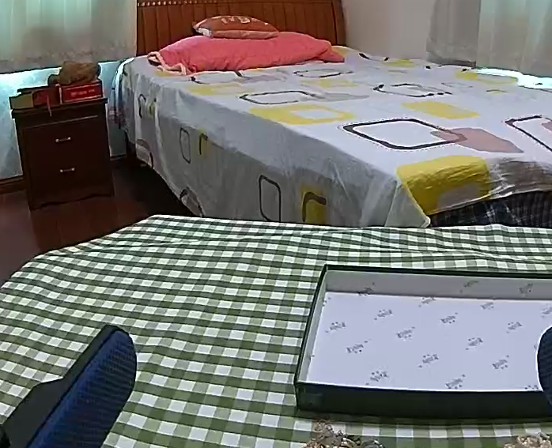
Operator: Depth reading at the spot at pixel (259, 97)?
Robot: ~145.6 cm.
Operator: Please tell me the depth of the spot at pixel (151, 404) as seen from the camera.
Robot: ~41.8 cm.
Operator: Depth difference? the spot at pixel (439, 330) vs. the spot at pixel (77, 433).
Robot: ~41.3 cm.
